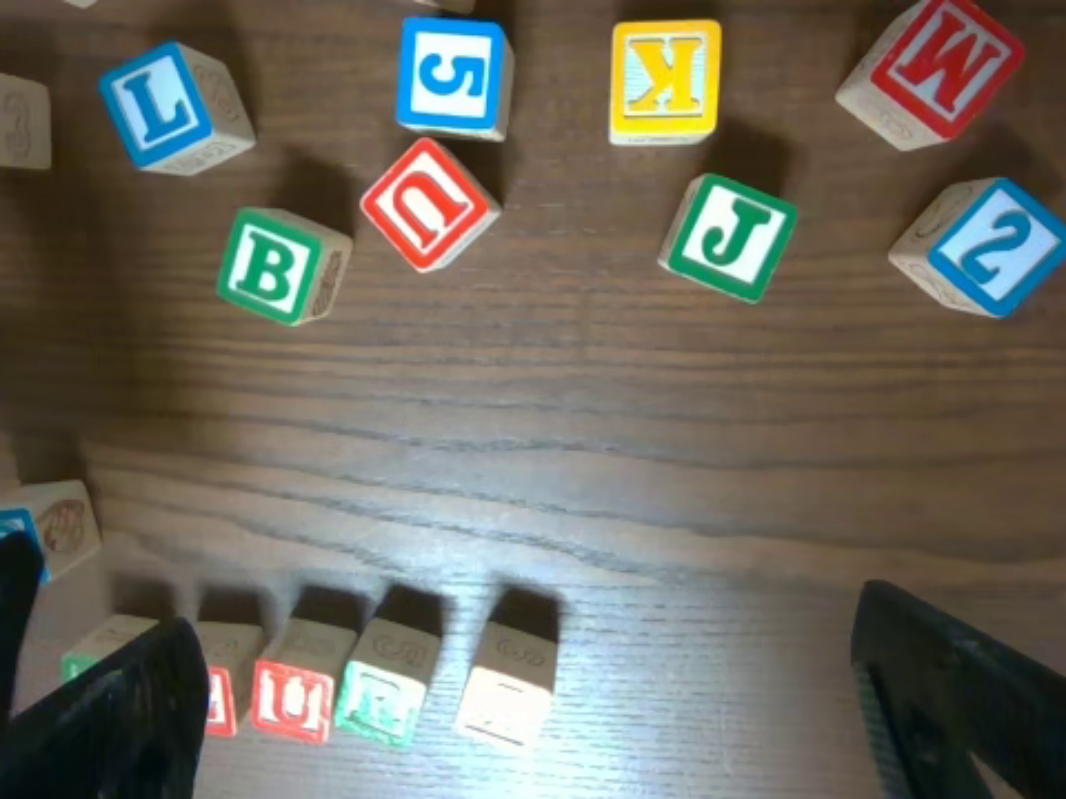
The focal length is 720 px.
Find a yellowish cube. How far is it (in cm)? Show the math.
Location: (662, 52)
Opposite edges: (611, 83), (718, 83)
Apparent span = 718 − 611 = 107 px
True span ≈ 3.0 cm
Depth = focal length × true span ÷ apparent span = 720 × 3.0 ÷ 107 = 20.2 cm
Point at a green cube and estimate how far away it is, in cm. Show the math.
Location: (731, 229)
Opposite edges: (678, 216), (781, 258)
Apparent span = √((781 − 678)² + (258 − 216)²) = 111 px
True span ≈ 3.2 cm
Depth = focal length × true span ÷ apparent span = 720 × 3.2 ÷ 111 = 20.8 cm
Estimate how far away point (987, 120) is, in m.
0.22
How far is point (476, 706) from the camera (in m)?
0.26
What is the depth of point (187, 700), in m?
0.09
